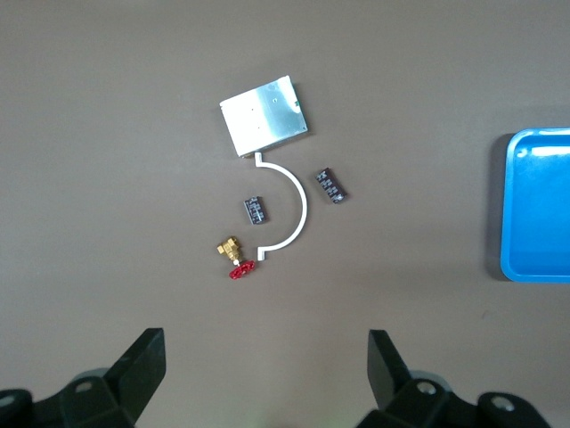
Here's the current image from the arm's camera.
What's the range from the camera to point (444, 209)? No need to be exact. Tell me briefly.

Along the camera's viewing axis, point (444, 209) is 63 centimeters out.

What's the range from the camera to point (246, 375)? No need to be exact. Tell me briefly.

Along the camera's viewing axis, point (246, 375) is 69 centimeters out.

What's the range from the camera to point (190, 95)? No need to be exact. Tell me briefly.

Along the camera's viewing axis, point (190, 95) is 64 centimeters out.

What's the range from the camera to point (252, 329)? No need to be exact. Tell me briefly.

Along the camera's viewing axis, point (252, 329) is 68 centimeters out.

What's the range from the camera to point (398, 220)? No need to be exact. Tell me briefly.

Along the camera's viewing axis, point (398, 220) is 63 centimeters out.

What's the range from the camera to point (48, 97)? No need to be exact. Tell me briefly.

Along the camera's viewing axis, point (48, 97) is 66 centimeters out.

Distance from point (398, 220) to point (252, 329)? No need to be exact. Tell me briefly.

A string stretched from point (252, 329) to point (398, 220) would measure 35 centimeters.

